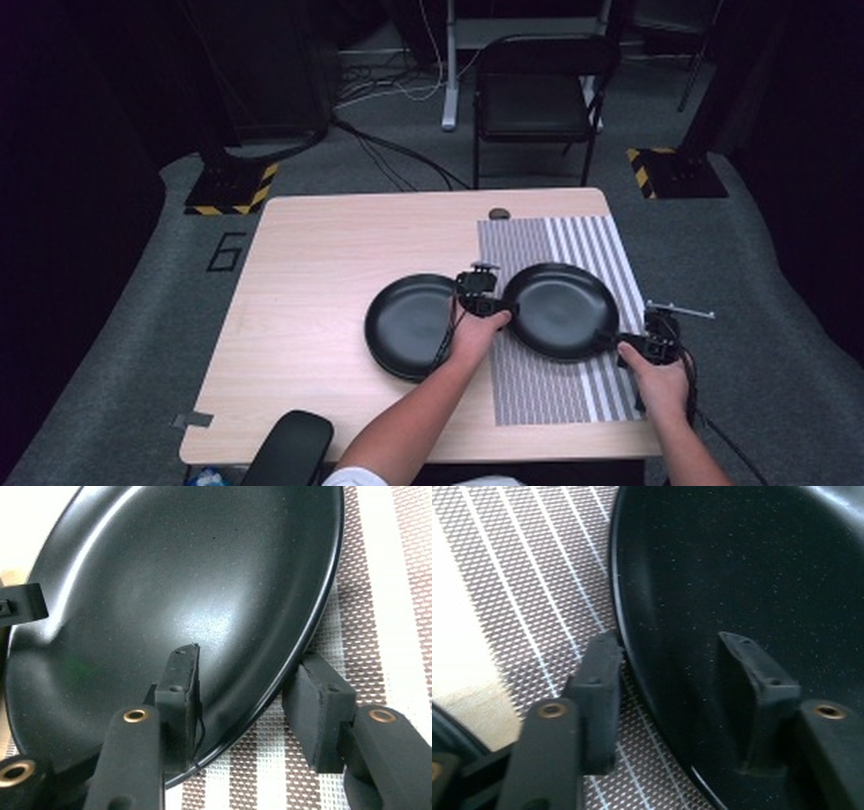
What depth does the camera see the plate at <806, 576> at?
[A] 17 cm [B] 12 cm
[A] 17 cm
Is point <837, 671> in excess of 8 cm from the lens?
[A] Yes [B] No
[A] Yes
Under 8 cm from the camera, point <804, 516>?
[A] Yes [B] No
[B] No
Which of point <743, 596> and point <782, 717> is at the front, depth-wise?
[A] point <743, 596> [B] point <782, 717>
[B] point <782, 717>
